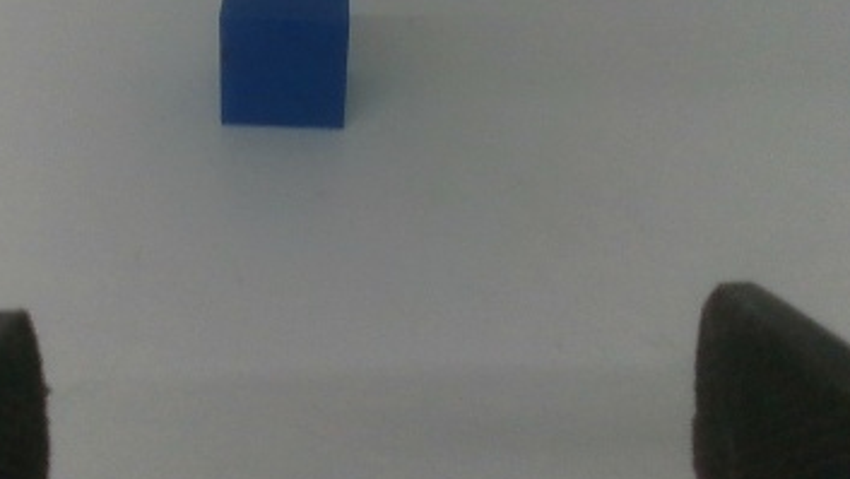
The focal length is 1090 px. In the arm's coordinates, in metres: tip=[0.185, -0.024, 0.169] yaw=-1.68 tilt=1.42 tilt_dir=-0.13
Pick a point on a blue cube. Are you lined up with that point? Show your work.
Blue cube: at (285, 15)
Spot straight below the gripper: below the picture
Offset right in the picture ≈ -0.018 m
Offset up in the picture ≈ 0.286 m
Picture right, in the arm's axes = (cos(yaw), sin(yaw)) = (cos(-1.68), sin(-1.68)) = (-0.109, -0.994)
Picture up, in the arm's axes = (-sin(yaw), cos(yaw)) = (0.994, -0.109)
Move = offset right × picture right + offset up × picture up = -0.018 × (-0.109, -0.994) + 0.286 × (0.994, -0.109) = (0.286, -0.013) m
New position = tip + move = (0.185, -0.024) + (0.286, -0.013) = (0.471, -0.037) m
Distance to move = √(0.286² + (-0.013)²) = 0.286 m
Lined up (within 0.02 m)? 0.286 ≥ 0.02, so no
